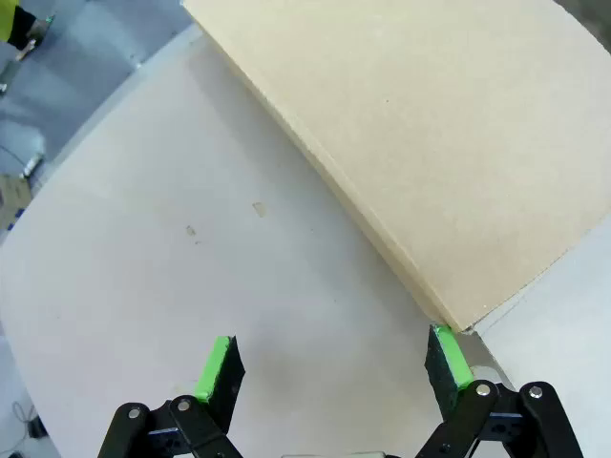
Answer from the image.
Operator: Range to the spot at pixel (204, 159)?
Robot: 275 millimeters
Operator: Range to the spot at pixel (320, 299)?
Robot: 242 millimeters
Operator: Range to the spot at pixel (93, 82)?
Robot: 1359 millimeters
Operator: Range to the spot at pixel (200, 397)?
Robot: 97 millimeters
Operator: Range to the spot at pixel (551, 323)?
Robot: 123 millimeters
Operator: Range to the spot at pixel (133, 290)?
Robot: 273 millimeters
